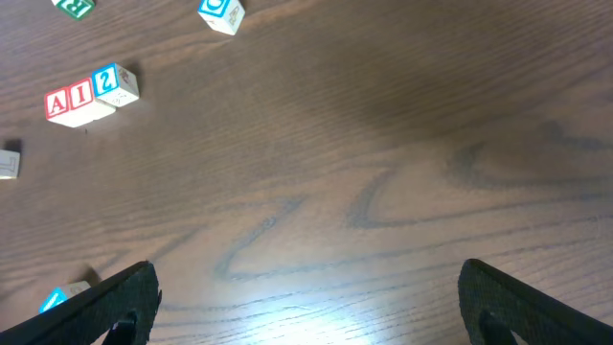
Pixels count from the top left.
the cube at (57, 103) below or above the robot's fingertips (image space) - Above
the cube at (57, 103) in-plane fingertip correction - Left: 25.7 cm / up: 0.2 cm
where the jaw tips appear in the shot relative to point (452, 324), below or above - Above
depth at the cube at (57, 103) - 31.9 cm
